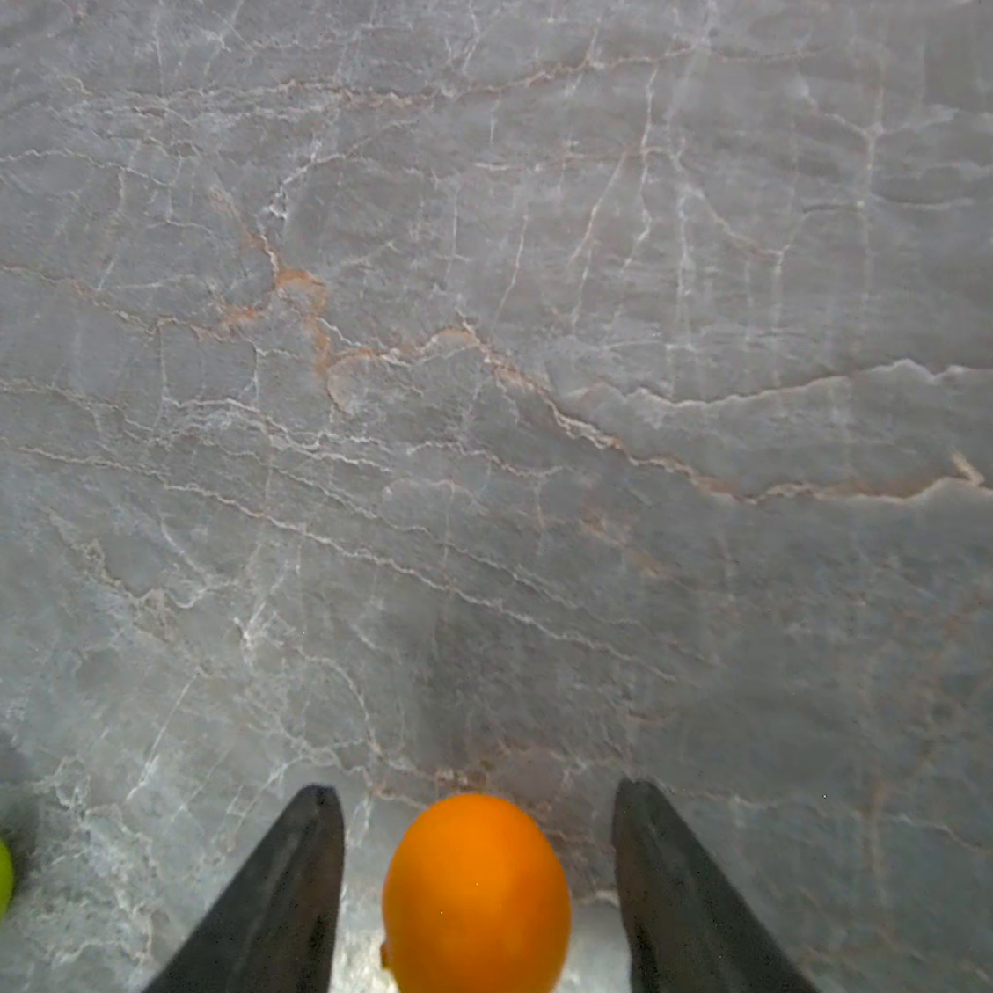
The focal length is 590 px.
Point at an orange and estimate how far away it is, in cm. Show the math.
Position in the image: (478, 887)
Endpoints: (383, 899), (570, 899)
Size in pixels = 570 - 383 = 187 px
Physical size ≈ 3.1 cm
Depth = focal length · physical size / size in pixels = 590 · 3.1 / 187 = 9.8 cm
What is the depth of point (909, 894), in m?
0.100
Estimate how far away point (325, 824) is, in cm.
8.8
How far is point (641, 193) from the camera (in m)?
0.133
